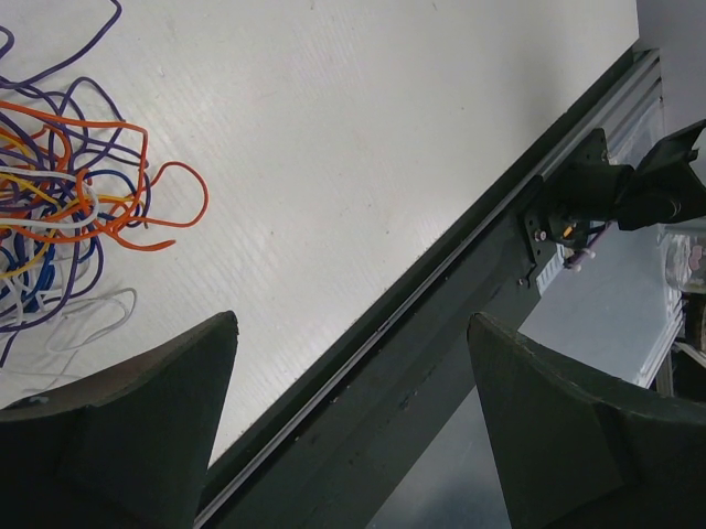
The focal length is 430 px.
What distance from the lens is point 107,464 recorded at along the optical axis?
7.3 cm

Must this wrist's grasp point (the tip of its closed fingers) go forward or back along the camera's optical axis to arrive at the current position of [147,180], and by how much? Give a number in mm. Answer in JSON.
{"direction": "forward", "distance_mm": 46}

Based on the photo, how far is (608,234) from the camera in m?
0.60

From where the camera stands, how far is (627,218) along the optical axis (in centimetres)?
42.9

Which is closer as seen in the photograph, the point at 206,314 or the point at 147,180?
the point at 147,180

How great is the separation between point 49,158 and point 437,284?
0.995ft

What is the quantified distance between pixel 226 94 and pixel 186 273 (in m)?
0.11

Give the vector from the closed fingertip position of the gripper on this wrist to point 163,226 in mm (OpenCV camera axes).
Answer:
(-105, -42, 89)

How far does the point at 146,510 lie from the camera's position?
0.09 meters

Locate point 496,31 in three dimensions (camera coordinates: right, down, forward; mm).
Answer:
(129, -219, 391)

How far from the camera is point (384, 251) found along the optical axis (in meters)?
0.35

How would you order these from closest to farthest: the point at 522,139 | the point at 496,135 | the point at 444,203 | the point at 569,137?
the point at 444,203
the point at 496,135
the point at 522,139
the point at 569,137

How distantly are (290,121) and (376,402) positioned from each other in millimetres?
232

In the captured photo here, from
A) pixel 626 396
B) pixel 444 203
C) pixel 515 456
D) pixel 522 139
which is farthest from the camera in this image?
pixel 522 139

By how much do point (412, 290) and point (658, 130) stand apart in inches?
21.96

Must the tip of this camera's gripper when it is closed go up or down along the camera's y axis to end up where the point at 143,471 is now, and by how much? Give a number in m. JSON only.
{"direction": "down", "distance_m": 0.023}

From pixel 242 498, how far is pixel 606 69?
0.62m

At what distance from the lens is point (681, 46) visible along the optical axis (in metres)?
0.60

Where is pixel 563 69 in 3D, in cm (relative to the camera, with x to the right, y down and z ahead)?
(22.8, -22.2, 47.2)

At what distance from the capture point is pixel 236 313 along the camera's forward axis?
0.903 feet

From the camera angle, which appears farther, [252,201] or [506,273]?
[506,273]

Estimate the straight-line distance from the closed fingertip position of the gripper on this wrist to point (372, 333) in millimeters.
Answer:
211

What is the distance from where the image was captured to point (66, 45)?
0.656 ft

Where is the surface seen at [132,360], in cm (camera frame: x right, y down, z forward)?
(-5.1, 2.1, 9.9)

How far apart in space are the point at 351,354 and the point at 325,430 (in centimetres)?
6.1

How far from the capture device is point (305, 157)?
0.29m

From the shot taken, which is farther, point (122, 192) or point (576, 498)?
point (122, 192)
